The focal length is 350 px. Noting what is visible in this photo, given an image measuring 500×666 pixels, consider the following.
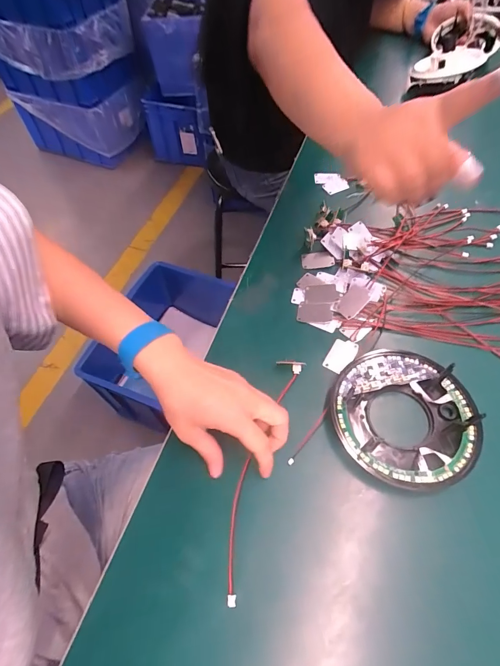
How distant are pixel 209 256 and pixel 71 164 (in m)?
0.89

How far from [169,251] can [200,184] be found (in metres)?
0.40

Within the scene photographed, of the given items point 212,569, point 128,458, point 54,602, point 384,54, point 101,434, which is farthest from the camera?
point 101,434

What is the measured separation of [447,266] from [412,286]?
2.47 inches

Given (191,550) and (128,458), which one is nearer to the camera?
(191,550)

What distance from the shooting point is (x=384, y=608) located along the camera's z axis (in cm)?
47.2

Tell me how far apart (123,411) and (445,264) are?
3.020 feet

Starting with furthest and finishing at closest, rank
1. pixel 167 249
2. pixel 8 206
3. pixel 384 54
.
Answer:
pixel 167 249
pixel 384 54
pixel 8 206

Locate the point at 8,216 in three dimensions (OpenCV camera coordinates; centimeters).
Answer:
(-17.5, -8.4, 25.4)

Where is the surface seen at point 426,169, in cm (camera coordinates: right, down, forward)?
(14.2, -13.2, 28.2)

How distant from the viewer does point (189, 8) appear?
1536mm

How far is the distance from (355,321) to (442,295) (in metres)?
0.11

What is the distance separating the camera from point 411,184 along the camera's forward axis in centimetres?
29.5

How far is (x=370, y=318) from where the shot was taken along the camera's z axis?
397mm

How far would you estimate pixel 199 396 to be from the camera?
0.950ft

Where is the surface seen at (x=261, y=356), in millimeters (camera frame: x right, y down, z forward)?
(13, 26, 378)

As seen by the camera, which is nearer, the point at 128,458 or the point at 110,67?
the point at 128,458

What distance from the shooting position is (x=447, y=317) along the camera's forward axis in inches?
15.66

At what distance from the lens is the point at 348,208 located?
1.647 feet

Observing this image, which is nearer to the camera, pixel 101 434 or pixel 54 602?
pixel 54 602

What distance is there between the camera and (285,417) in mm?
310

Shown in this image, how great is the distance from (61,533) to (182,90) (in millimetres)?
1803

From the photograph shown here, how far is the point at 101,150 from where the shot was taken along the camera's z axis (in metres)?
1.69
